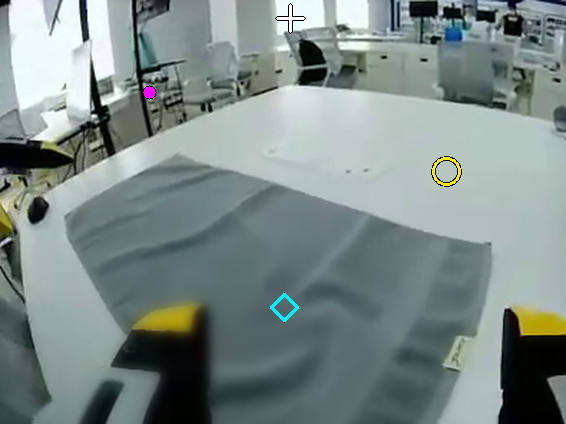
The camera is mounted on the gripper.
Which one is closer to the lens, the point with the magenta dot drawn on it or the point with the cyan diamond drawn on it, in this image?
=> point with the cyan diamond drawn on it
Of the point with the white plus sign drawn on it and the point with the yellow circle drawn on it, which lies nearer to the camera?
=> point with the yellow circle drawn on it
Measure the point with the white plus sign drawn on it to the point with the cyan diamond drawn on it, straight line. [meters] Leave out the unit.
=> 6.279
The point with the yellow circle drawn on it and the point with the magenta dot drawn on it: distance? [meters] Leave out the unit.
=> 2.356
